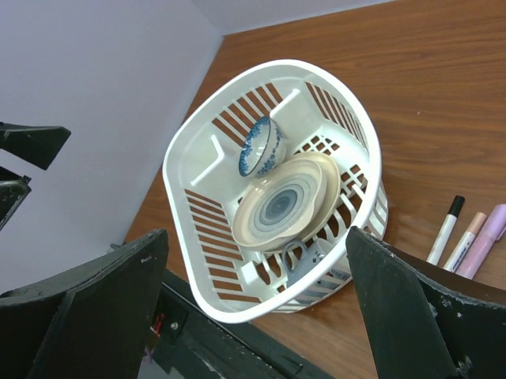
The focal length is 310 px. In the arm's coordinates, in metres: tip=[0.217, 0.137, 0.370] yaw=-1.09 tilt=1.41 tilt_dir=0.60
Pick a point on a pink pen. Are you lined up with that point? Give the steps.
Pink pen: at (492, 230)
Spot straight below the gripper: (412, 313)
Error right in the picture ≈ 0.115 m
Error up in the picture ≈ 0.084 m
Picture right, in the arm's axes = (cos(yaw), sin(yaw)) = (cos(-1.09), sin(-1.09)) = (0.462, -0.887)
Picture up, in the arm's axes = (-sin(yaw), cos(yaw)) = (0.887, 0.462)
Move = error right × picture right + error up × picture up = 0.115 × (0.462, -0.887) + 0.084 × (0.887, 0.462) = (0.128, -0.063) m
Target = tip + move = (0.217, 0.137) + (0.128, -0.063) = (0.345, 0.074) m
Length of the move = √(0.128² + (-0.063)²) = 0.143 m
Lined up (within 0.02 m)? 0.143 ≥ 0.02, so no
